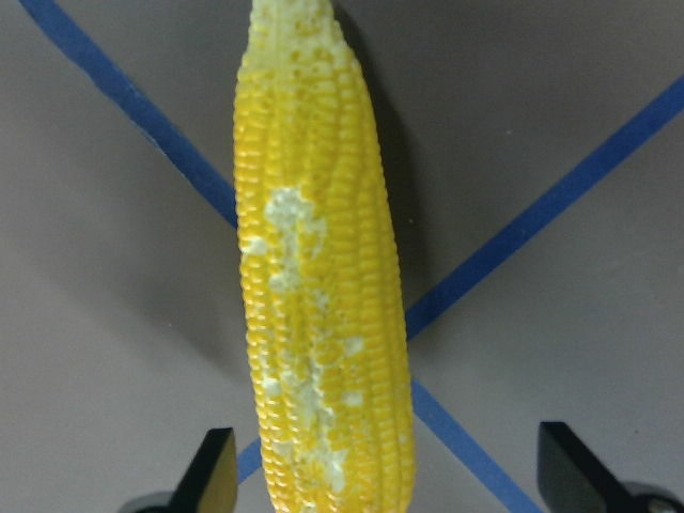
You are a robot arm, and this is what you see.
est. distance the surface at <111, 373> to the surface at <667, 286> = 213 millimeters.
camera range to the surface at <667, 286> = 186 millimeters.
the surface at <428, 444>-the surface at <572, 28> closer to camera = The surface at <572, 28>.
